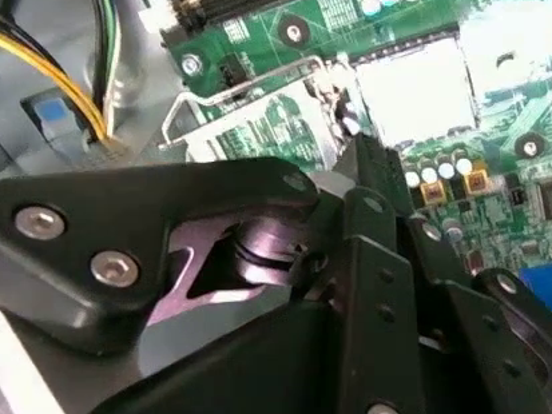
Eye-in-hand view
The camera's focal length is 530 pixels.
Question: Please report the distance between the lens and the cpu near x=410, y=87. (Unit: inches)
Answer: The camera is 7.7in from the cpu near x=410, y=87.

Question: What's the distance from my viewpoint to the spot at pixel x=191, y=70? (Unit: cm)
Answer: Approximately 21.1cm.

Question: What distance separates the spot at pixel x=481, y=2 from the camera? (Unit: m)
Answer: Roughly 0.179m from the viewpoint.

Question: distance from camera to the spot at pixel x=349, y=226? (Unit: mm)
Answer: Around 107mm.

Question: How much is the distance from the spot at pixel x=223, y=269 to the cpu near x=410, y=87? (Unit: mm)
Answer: Roughly 119mm in a straight line.

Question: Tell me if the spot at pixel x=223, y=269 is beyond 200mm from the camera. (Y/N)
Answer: N

